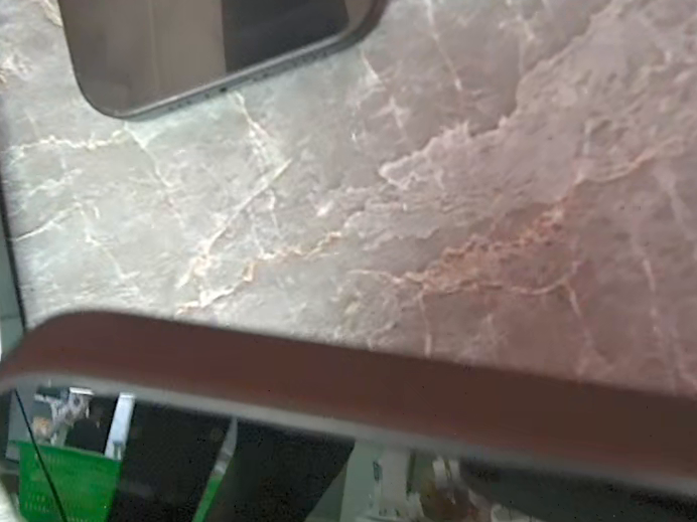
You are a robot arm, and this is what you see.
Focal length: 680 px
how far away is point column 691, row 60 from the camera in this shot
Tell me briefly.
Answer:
Point column 691, row 60 sits 5 inches from the camera.
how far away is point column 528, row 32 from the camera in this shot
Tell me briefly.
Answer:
Point column 528, row 32 sits 5 inches from the camera.
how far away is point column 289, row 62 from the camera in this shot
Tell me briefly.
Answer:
Point column 289, row 62 sits 6 inches from the camera.
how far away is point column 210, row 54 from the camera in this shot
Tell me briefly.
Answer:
Point column 210, row 54 sits 6 inches from the camera.
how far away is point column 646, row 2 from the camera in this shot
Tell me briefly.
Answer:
Point column 646, row 2 sits 5 inches from the camera.
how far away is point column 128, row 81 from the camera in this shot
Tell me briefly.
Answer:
Point column 128, row 81 sits 6 inches from the camera.
